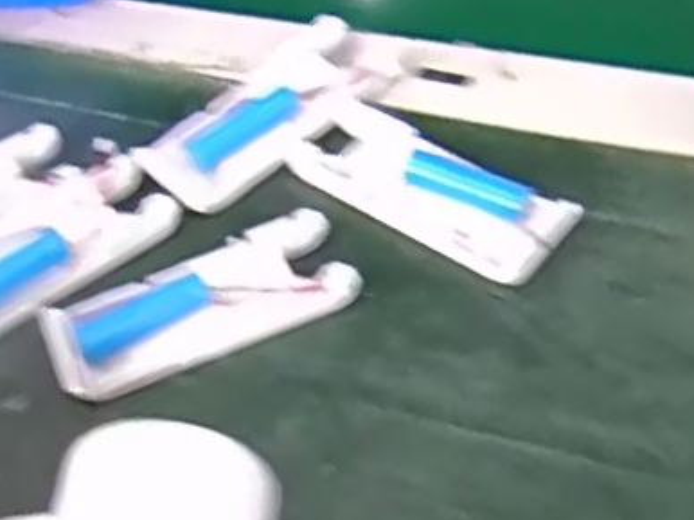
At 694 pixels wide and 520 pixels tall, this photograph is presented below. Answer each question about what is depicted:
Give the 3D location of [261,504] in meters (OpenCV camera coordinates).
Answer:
(-0.024, 0.070, 0.300)

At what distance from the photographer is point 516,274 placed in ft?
1.216

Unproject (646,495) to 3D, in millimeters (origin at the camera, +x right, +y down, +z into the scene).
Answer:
(92, 72, 326)

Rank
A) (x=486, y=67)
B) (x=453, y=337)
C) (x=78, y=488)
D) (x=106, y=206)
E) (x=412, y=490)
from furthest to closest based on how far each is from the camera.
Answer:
(x=486, y=67) > (x=106, y=206) > (x=453, y=337) > (x=412, y=490) > (x=78, y=488)

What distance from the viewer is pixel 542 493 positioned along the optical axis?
1.077ft

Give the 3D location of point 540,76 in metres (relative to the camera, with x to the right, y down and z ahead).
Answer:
(0.079, -0.075, 0.440)

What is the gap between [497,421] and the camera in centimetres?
34.6

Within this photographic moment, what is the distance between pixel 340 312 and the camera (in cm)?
37.4

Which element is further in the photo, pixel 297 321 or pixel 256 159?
pixel 256 159

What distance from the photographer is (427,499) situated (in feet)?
1.080

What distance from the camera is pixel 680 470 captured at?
0.330 m

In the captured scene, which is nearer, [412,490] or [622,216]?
[412,490]

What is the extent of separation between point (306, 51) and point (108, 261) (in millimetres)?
120

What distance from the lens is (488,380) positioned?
0.357 metres

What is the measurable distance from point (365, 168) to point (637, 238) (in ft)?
0.339

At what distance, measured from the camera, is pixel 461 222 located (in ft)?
1.274

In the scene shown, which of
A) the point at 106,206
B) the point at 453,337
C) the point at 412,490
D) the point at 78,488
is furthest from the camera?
the point at 106,206

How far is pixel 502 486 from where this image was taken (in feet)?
1.084

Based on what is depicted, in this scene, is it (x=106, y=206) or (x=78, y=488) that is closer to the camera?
(x=78, y=488)

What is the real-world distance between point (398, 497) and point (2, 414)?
0.140 meters

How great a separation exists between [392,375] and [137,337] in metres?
0.090

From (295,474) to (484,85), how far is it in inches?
7.46

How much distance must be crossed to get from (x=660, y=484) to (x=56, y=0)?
0.339 metres
